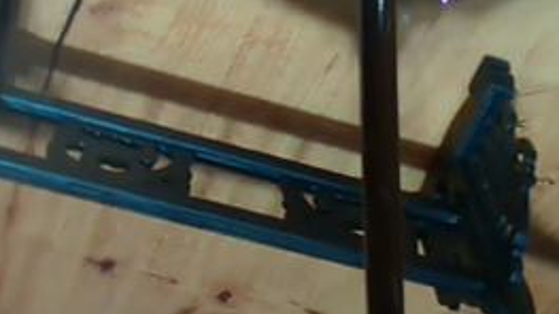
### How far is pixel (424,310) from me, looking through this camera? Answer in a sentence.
The camera is separated from pixel (424,310) by 581 mm.

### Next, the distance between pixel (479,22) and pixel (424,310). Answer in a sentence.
As the crow flies, pixel (479,22) to pixel (424,310) is 188 mm.

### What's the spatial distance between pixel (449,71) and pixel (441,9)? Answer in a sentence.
Measured in 3D, the distance from pixel (449,71) to pixel (441,9) is 35 mm.

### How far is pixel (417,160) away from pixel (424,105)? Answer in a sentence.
Between pixel (417,160) and pixel (424,105), the distance is 33 mm.

